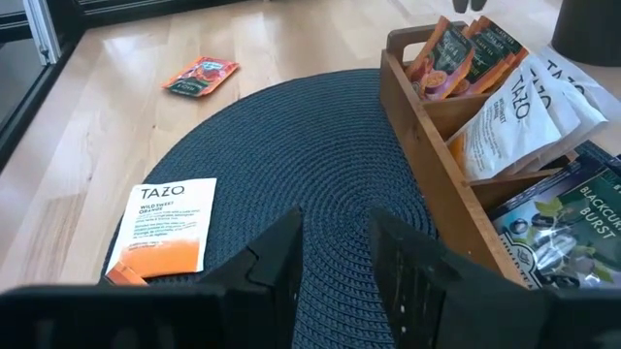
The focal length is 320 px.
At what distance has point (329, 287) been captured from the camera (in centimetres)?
19.4

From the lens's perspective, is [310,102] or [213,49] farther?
[213,49]

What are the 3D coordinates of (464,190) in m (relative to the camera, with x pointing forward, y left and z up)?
(0.180, -0.089, -0.010)

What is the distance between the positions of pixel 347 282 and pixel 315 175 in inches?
3.59

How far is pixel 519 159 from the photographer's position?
171mm

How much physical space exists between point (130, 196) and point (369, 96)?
0.24 m

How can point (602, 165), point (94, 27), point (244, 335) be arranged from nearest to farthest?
point (244, 335) < point (602, 165) < point (94, 27)

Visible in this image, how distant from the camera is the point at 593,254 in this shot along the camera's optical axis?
14.5 cm

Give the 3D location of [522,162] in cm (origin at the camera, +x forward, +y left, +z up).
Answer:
(17.2, -11.8, 0.6)

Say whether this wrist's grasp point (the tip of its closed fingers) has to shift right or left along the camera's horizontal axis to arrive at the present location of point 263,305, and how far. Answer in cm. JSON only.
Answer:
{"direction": "left", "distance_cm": 1.8}

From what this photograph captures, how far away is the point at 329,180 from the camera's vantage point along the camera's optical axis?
25.0 centimetres

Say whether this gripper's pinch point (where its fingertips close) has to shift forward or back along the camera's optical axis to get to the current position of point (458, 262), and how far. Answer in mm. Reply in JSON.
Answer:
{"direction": "back", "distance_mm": 41}

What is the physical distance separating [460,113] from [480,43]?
58 mm

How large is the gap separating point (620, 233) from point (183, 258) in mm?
239

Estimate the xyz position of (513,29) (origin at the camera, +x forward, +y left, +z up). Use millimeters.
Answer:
(386, -253, 177)

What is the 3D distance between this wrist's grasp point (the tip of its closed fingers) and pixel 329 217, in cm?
11.9

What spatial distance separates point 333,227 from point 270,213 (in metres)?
0.05

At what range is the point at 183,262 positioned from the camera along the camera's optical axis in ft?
0.69

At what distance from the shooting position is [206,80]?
0.36 m

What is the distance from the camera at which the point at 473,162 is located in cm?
20.5

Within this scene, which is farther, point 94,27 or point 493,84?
point 94,27

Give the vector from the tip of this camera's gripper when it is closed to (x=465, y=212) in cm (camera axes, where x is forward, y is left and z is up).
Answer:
(6.7, -7.7, -0.4)

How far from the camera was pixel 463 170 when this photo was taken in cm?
21.0

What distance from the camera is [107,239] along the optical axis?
0.23m

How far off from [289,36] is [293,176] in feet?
0.83

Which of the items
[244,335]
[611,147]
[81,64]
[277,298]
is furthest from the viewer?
[81,64]
